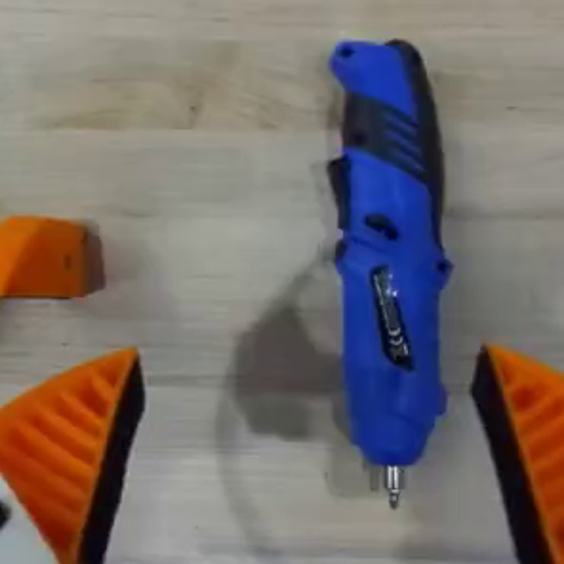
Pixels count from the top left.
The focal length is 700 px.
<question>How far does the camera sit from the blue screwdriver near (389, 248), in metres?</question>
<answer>approx. 0.322m</answer>
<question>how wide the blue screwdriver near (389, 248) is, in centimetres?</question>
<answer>approx. 5.3cm</answer>
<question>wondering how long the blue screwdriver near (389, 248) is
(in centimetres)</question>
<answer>approx. 19.9cm</answer>
